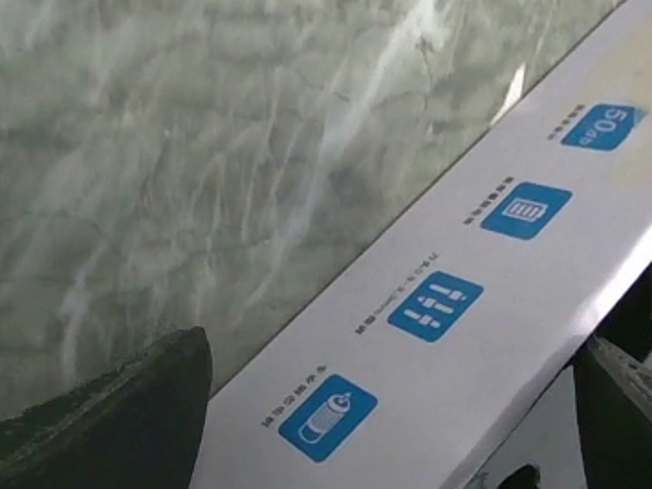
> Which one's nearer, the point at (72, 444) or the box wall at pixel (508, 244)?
The point at (72, 444)
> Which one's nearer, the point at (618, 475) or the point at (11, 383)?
The point at (618, 475)
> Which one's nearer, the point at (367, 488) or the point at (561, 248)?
The point at (367, 488)
